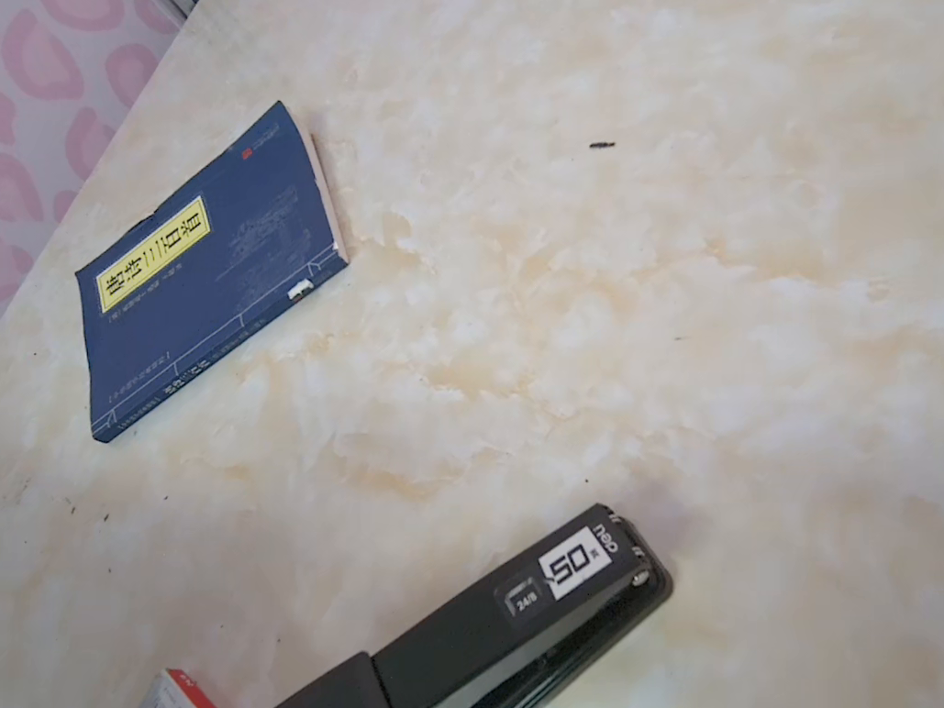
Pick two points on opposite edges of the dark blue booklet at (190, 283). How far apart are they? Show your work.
Actual size ≈ 18.7 cm
Edges: (89, 368), (321, 175)
Size in pixels = √((321 − 89)² + (368 − 175)²) = 302 px
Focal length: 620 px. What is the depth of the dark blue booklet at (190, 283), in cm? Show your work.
Distance = focal length × actual size ÷ size in pixels = 620 × 18.7 ÷ 302 = 38.4 cm
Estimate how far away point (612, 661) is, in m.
0.21
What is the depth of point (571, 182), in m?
0.29
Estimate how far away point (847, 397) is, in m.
0.21
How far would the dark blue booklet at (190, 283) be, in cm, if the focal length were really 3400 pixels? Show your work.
Distance = focal length × actual size ÷ size in pixels = 3400 × 18.7 ÷ 302 = 210.5 cm
